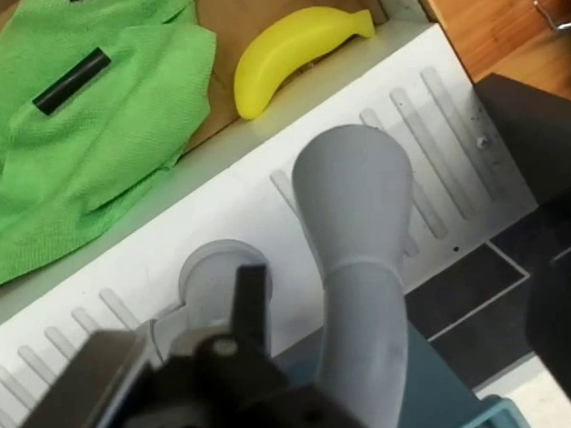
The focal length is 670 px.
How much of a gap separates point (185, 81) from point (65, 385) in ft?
0.90

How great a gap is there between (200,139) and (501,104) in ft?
0.63

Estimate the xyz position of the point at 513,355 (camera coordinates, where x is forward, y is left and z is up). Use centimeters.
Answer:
(28.3, -9.7, -6.1)

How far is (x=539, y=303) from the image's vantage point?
162 millimetres

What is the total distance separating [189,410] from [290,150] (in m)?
0.23

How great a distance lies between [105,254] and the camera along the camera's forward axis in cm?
34.4

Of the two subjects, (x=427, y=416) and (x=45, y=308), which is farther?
(x=45, y=308)

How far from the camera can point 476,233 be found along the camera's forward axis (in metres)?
0.36

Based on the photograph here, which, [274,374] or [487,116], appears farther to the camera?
[487,116]

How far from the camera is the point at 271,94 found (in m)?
0.40

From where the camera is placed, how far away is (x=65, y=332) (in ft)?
1.16

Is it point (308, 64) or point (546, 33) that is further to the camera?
point (308, 64)

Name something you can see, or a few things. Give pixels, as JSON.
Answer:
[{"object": "spout", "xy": [353, 199]}]

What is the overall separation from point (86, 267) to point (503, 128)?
222 mm

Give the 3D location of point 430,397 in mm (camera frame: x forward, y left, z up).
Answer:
(229, -50, -64)

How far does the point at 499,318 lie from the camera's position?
0.30m

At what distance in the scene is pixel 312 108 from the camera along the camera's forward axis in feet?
1.09

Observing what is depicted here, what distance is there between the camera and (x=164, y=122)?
371mm
